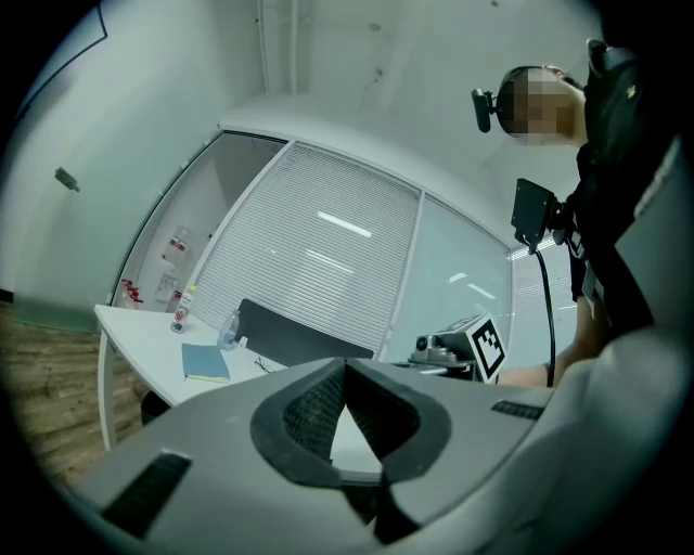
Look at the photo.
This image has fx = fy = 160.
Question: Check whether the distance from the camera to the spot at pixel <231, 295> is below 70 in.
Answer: Yes.

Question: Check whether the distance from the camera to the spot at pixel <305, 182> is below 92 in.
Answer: Yes.

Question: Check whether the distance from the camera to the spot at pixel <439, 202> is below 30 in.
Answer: No.

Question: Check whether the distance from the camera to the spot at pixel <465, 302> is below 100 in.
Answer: Yes.

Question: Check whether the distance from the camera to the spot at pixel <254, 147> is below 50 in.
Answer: No.

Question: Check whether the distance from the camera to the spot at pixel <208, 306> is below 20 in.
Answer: No.

